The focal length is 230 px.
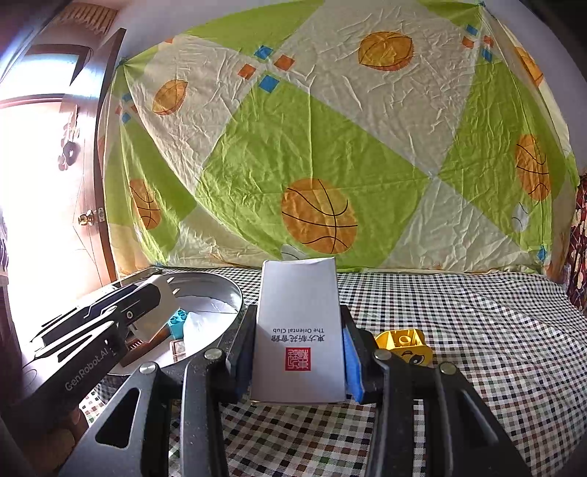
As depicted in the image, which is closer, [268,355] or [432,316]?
[268,355]

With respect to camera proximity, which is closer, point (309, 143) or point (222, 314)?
point (222, 314)

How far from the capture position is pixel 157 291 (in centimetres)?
14.9

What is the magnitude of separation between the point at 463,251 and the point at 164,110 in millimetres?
824

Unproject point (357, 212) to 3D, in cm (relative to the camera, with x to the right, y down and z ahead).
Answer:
(12.0, -7.8, 42.8)

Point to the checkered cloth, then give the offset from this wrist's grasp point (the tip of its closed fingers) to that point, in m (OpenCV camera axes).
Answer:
[477,330], offset (0.259, 0.075, 0.102)

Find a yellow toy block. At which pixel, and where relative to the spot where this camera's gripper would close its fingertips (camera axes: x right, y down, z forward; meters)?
(404,345), offset (0.109, 0.058, 0.068)

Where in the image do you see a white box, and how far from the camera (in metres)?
[299, 330], 0.098 metres

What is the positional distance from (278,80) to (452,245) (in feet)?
1.671

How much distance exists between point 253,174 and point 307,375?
441 mm

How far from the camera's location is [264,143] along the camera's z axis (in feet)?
1.407

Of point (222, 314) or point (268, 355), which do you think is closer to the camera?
point (268, 355)

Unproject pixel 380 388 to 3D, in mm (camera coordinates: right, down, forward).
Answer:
(29, 47, 64)

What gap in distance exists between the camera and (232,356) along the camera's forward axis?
0.253ft

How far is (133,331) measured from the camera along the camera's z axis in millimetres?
134

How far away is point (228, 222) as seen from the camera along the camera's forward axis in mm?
520

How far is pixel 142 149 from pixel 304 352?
0.724 m

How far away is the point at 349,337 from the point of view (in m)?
0.090

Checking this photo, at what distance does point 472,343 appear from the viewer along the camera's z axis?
0.209 metres

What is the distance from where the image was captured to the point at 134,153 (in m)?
0.515
